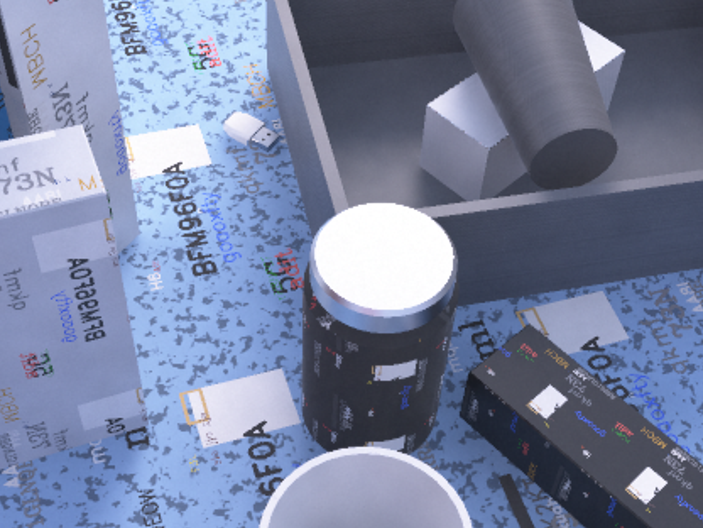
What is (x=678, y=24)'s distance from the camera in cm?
75.7

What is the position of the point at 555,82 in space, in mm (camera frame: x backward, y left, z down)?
(-573, -101, -90)

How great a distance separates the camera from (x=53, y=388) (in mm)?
507

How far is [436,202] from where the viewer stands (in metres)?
0.652

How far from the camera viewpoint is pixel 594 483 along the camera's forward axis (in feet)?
1.651

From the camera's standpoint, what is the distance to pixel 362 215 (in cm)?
48.6

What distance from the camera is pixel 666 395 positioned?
0.579 m

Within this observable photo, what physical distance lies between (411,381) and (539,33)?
206 millimetres

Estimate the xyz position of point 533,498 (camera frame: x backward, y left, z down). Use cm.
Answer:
(-53.9, -8.6, 11.1)

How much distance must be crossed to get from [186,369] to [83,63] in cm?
15.6

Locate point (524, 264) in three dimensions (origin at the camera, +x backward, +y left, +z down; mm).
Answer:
(-594, -90, 0)

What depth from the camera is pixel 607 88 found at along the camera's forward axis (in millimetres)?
685

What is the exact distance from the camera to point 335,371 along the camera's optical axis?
490 mm

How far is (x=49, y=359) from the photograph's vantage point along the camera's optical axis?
49.2 centimetres
